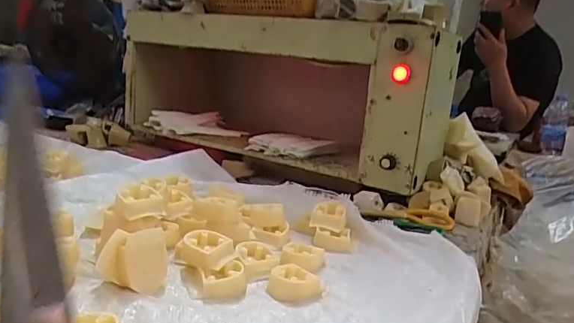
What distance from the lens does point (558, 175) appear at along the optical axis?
4.275 feet

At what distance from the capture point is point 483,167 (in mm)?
1019

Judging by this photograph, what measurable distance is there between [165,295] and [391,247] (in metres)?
0.32

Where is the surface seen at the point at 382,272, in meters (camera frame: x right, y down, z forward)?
(0.119, 0.139, 0.590)

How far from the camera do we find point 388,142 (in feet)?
2.66

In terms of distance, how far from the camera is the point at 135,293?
0.47 metres

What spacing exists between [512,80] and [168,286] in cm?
209.5

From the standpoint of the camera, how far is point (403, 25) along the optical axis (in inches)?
31.87

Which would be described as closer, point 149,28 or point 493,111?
point 149,28

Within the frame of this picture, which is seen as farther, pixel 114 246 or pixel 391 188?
pixel 391 188

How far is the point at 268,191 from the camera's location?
0.80 metres

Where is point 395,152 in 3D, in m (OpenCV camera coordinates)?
(0.188, -0.015, 0.815)

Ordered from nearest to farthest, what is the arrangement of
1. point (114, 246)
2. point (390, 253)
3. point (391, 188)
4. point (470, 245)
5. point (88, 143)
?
point (114, 246), point (390, 253), point (470, 245), point (391, 188), point (88, 143)

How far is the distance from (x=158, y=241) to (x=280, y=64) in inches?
21.30

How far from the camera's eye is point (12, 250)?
0.13 meters

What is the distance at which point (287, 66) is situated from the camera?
951 millimetres

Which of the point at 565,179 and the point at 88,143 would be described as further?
the point at 565,179

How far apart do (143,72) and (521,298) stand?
3.380 feet

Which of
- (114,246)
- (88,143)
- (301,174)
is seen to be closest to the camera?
(114,246)

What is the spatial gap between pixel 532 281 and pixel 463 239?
0.51 metres

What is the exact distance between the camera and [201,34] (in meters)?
0.97

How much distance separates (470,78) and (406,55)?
1930mm

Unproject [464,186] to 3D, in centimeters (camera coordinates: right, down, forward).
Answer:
(32.4, 4.6, 85.8)
